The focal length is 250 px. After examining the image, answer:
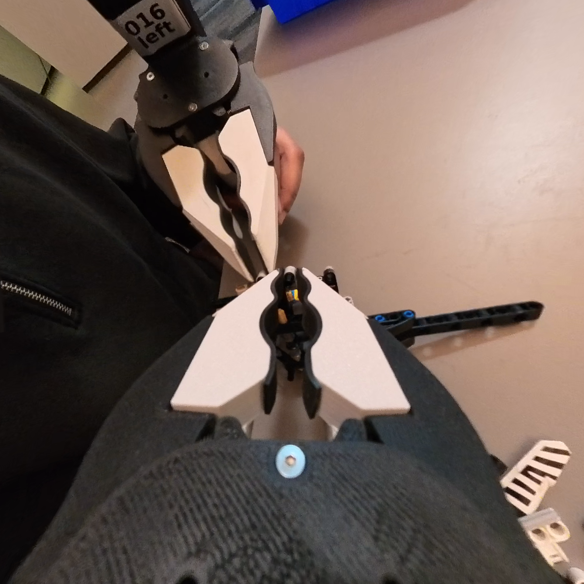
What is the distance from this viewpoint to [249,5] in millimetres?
1901

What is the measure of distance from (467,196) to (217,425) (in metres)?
0.204

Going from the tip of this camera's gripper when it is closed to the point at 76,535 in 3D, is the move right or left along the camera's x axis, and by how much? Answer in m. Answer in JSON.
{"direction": "left", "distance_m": 0.038}

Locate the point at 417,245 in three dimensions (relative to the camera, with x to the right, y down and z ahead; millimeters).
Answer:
(91, -34, 179)

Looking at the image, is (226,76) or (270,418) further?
(270,418)

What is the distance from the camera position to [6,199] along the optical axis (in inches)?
7.49

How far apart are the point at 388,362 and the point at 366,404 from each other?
1.8cm

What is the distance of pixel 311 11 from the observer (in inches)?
12.27

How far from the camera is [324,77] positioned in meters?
0.270

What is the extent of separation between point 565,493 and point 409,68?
0.315 metres

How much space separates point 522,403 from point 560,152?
153mm

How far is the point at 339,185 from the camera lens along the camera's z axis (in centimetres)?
22.6

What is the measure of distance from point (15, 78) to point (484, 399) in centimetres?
590.1

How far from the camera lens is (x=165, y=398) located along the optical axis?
6.6cm

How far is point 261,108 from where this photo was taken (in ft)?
0.494

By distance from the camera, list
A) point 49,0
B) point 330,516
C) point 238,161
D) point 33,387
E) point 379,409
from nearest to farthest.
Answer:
1. point 330,516
2. point 379,409
3. point 238,161
4. point 33,387
5. point 49,0

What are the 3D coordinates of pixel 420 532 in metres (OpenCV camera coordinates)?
(0.022, 0.040, 0.041)

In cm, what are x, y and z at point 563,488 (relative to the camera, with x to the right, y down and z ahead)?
(13.1, 9.5, 11.8)

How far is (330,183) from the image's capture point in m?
0.232

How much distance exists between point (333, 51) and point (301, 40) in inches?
2.59

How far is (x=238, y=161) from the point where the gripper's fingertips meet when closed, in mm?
73

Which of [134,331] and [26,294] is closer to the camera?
[26,294]

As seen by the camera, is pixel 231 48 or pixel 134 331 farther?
pixel 134 331

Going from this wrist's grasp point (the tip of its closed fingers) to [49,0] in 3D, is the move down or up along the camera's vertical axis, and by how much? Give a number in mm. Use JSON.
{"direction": "up", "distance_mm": 3099}

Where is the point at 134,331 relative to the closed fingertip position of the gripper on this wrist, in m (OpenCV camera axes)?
(-0.155, 0.053, 0.089)

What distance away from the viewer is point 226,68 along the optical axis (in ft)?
0.500

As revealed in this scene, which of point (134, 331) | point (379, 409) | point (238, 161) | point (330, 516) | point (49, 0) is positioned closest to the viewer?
point (330, 516)
